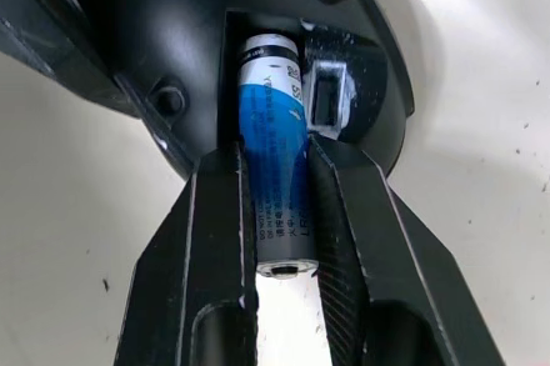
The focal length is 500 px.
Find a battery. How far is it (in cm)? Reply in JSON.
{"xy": [271, 115], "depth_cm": 9.7}
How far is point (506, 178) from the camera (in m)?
0.116
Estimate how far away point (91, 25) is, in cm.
10.9
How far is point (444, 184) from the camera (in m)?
0.117
